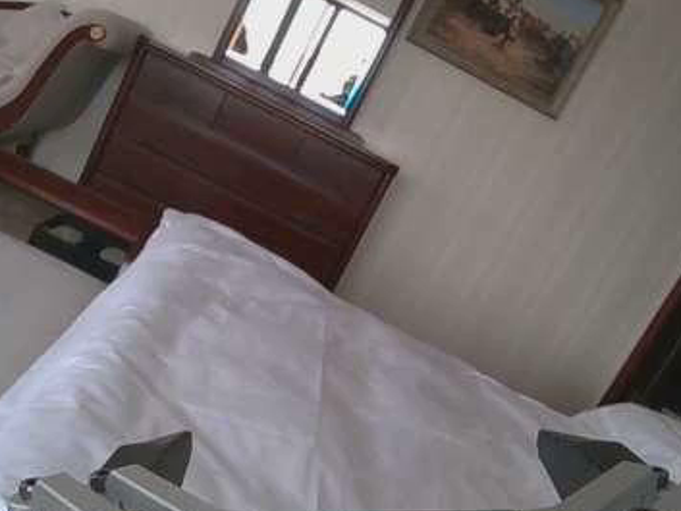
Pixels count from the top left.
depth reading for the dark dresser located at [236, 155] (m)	3.10
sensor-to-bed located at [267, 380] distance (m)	1.05
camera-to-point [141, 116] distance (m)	3.05
